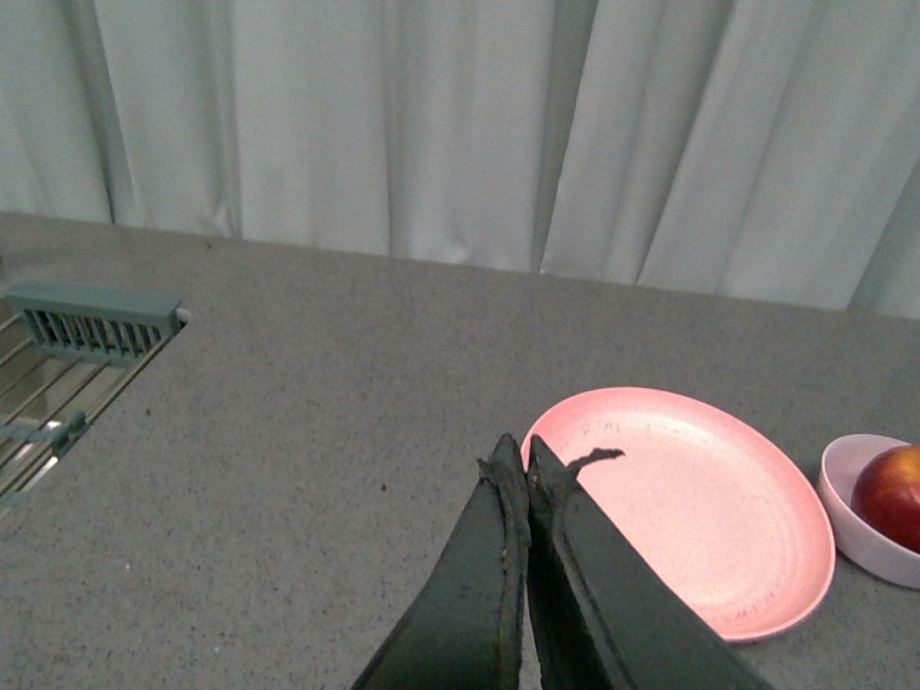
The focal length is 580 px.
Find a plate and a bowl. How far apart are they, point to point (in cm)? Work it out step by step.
Plate: pixel (689, 502), depth ≈ 44.5 cm
Bowl: pixel (857, 521), depth ≈ 39.8 cm
Offset across the image ≈ 10.0 cm
Depth offset = 44.5 − 39.8 = 4.7 cm
Distance = √(offset across the image² + depth offset²) = √(10.0² + 4.7²) = 11.0 cm
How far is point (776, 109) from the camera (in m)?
0.60
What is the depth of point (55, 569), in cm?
37.6
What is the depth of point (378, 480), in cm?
45.1
